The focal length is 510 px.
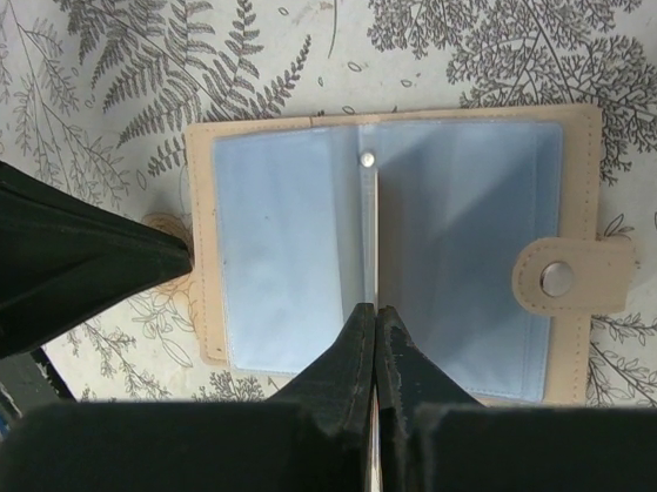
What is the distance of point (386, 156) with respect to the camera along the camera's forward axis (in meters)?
0.180

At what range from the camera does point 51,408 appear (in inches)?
1.40

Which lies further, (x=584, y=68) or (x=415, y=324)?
(x=415, y=324)

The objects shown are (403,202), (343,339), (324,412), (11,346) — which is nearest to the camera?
(324,412)

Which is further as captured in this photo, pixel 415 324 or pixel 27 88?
pixel 27 88

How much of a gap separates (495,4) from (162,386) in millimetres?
227

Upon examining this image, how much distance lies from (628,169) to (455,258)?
61 millimetres

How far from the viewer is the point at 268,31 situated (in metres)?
0.202

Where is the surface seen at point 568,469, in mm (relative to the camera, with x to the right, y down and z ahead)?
(15, 14, 29)

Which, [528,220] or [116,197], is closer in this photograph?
[528,220]

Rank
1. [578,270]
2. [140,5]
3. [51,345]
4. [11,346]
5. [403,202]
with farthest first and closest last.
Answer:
[51,345]
[140,5]
[11,346]
[403,202]
[578,270]

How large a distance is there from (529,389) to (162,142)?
185 mm

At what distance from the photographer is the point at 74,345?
11.37 inches

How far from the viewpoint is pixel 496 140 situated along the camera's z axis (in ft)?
0.533

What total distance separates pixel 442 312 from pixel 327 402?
0.350 feet

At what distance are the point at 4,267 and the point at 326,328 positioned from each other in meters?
0.119

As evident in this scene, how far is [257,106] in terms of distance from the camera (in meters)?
0.210

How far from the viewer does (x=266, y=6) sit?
20.1 centimetres

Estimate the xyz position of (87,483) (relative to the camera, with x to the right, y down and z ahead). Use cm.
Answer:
(-1.4, 1.4, 3.2)

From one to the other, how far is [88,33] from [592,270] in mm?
240

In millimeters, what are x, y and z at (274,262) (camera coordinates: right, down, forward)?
(-20, 6, 202)

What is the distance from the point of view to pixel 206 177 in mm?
221

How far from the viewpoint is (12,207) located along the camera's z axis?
0.609 feet
